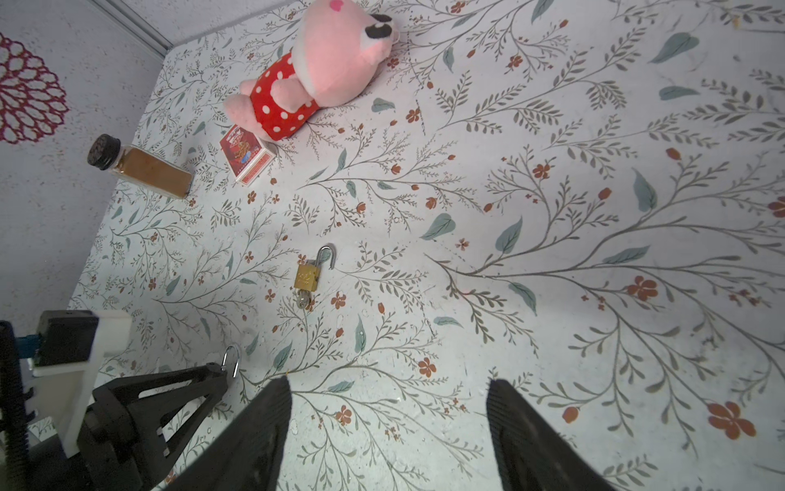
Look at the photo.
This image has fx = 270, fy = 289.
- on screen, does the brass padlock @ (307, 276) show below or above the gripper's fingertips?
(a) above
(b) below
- a
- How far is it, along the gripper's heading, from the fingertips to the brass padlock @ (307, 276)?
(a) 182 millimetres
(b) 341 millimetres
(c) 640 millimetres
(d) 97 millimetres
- a
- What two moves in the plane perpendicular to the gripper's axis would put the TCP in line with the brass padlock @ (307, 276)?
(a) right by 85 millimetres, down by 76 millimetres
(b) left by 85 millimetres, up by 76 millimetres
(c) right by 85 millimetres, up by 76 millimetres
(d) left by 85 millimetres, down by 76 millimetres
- d
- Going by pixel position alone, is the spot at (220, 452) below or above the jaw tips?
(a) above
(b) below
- b
